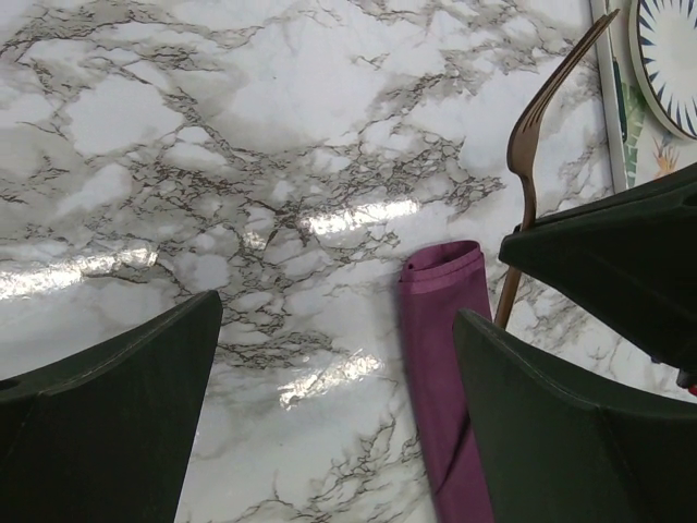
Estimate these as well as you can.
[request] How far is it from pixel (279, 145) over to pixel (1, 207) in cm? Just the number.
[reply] 15.1
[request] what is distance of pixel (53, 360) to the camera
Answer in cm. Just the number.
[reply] 21.6
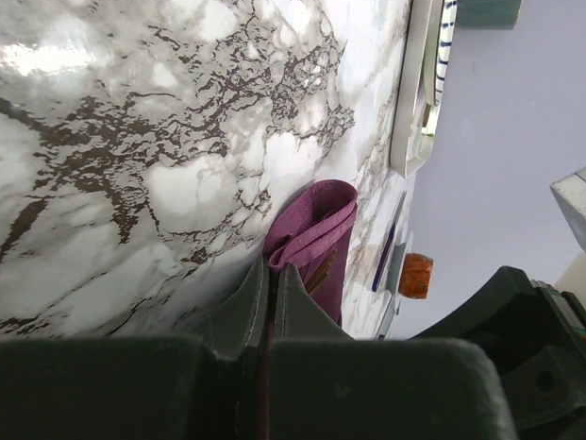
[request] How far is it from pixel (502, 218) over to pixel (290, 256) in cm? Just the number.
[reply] 75.3
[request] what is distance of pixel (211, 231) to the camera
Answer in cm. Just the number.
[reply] 11.6
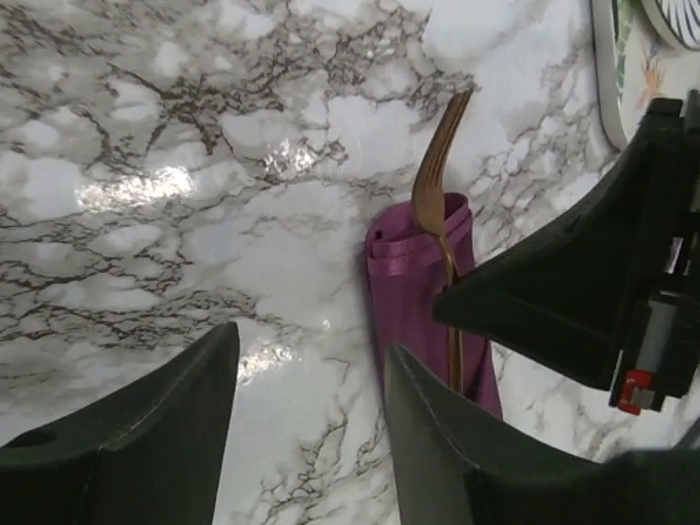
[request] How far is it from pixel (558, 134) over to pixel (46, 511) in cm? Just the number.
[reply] 41.8
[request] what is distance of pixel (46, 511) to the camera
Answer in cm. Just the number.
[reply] 5.0
